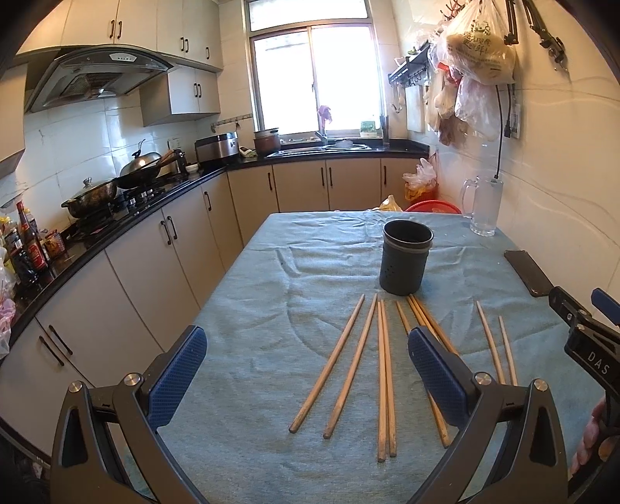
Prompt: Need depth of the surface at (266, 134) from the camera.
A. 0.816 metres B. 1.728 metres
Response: B

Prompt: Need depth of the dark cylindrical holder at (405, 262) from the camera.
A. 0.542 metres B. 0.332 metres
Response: B

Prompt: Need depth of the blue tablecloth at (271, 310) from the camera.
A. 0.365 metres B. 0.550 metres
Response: A

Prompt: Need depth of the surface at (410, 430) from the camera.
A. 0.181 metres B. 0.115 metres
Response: A

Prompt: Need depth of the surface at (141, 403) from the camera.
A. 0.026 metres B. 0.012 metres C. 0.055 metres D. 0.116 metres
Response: C

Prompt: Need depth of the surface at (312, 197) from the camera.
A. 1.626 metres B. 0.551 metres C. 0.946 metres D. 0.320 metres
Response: A

